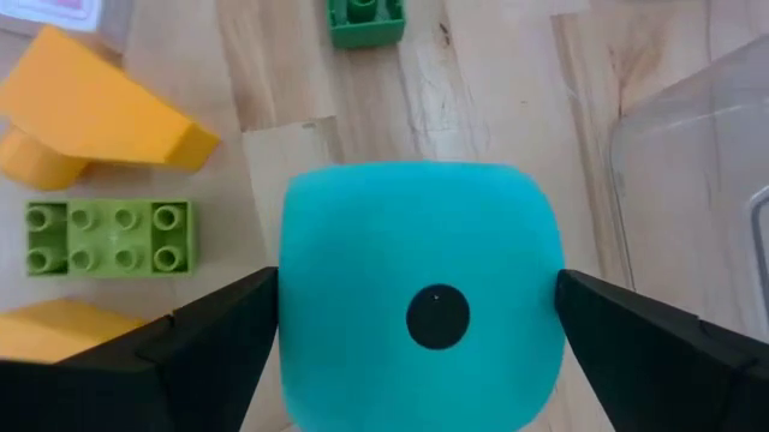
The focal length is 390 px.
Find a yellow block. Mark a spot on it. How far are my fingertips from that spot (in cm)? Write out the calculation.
Where the fingertips would meet: at (423, 283), depth ≈ 10.9 cm
Yellow block: at (96, 114), depth ≈ 14.3 cm
Ahead = object depth - fingertip depth = 14.3 - 10.9 = 3.4 cm
Right of the fingertips ≈ -11.8 cm
Down from the fingertips ≈ -5.7 cm
Total distance = sqrt(ahead^2 + right^2 + down^2) = sqrt(3.4^2 + (-11.8)^2 + (-5.7)^2) = 13.5 cm
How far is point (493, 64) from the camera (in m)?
0.185
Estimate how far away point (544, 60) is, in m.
0.187
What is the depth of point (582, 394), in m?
0.191
